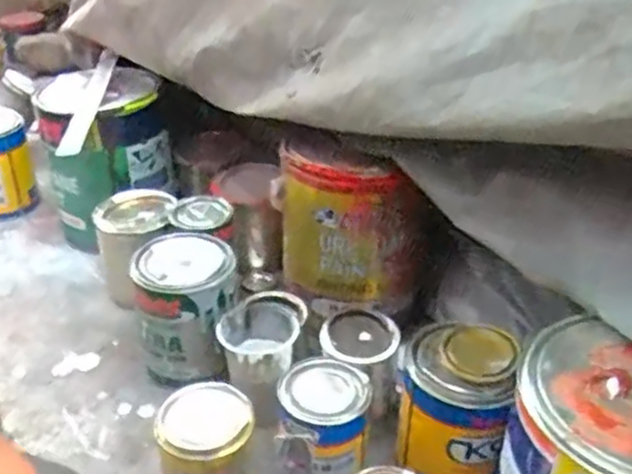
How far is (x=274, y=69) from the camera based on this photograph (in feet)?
2.385

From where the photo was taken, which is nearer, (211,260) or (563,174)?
(563,174)

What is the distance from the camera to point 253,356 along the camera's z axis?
63.1cm

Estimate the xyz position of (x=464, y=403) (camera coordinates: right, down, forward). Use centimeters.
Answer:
(11.6, 13.0, 54.6)

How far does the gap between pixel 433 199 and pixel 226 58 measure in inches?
10.76

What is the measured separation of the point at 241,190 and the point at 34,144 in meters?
0.407

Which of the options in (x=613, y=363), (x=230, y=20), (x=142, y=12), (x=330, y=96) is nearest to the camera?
(x=613, y=363)

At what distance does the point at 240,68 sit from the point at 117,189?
259mm

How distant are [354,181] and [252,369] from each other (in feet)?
0.680

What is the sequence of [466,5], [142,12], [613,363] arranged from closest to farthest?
[613,363], [466,5], [142,12]

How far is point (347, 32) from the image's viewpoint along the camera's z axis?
2.246ft

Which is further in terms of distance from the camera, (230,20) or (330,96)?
(230,20)

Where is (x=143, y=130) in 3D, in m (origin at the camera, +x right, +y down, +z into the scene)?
(-0.221, -0.136, 0.897)

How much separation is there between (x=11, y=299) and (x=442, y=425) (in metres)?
0.552

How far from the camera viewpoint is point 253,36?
0.736m

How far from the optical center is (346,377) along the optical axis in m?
0.569

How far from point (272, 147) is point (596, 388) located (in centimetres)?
66.1

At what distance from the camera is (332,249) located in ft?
2.407

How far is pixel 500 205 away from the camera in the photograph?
24.54 inches

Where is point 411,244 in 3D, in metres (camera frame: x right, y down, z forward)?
(0.097, 0.008, 0.711)

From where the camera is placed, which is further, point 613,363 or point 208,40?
point 208,40

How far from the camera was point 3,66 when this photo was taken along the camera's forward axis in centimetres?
149.0

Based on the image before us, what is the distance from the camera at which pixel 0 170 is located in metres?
0.986
